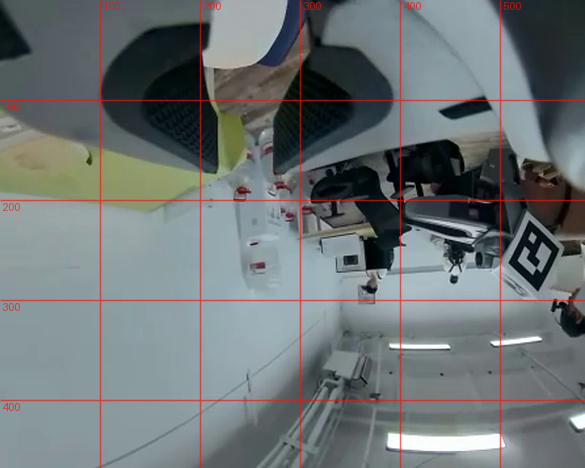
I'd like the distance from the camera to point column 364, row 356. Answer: About 3.72 m.
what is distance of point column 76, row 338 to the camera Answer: About 0.48 m.
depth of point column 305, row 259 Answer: Around 3.46 m.
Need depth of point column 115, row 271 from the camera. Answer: Estimated at 0.76 m.
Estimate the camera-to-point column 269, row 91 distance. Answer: Point column 269, row 91 sits about 1.30 m away.
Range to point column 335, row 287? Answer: Approximately 5.43 m.
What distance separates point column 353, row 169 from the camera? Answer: Around 1.93 m.
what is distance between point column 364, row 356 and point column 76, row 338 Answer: My estimate is 4.61 m.
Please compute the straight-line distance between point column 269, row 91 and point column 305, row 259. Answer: It's about 2.63 m.
